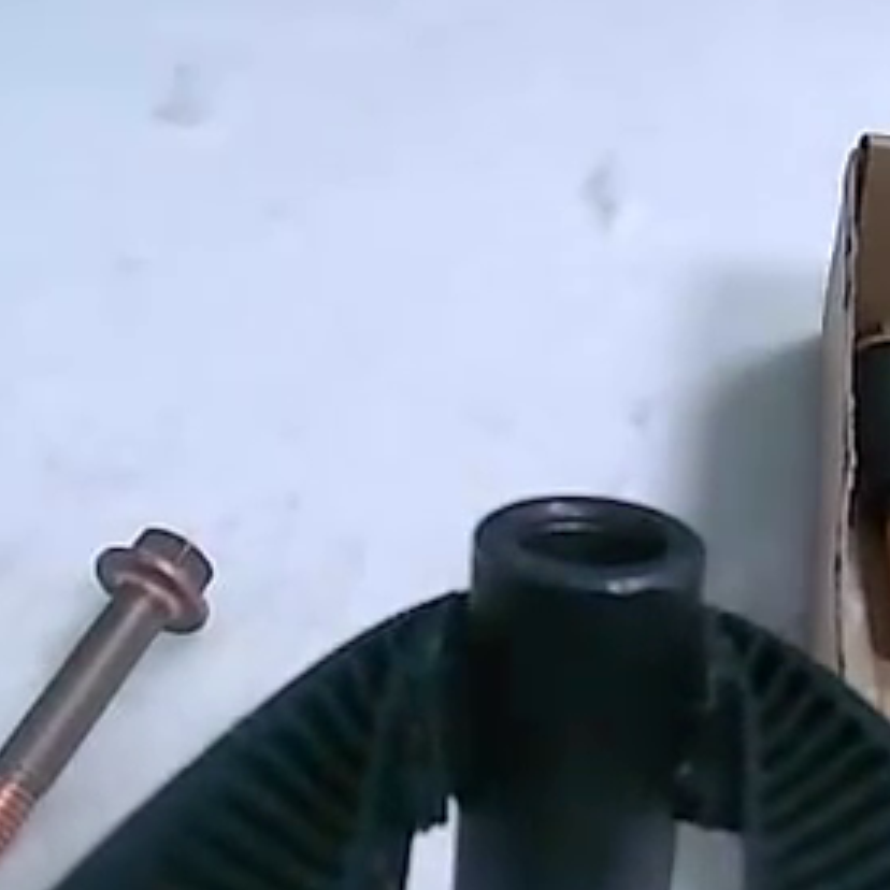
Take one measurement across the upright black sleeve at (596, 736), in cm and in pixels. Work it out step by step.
True size ≈ 2.4 cm
Edges: (446, 743), (739, 731)
Size in the image = sqrt((739 - 446)^2 + (743 - 731)^2) = 293 px
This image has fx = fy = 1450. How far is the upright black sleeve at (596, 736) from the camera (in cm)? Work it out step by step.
Distance = focal length * true size / size in the image = 1450 * 2.4 / 293 = 11.9 cm
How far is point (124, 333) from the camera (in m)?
0.312
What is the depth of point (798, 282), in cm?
33.8
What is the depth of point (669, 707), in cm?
11.9
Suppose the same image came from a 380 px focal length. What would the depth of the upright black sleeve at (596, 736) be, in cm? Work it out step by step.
Distance = focal length * true size / size in the image = 380 * 2.4 / 293 = 3.1 cm
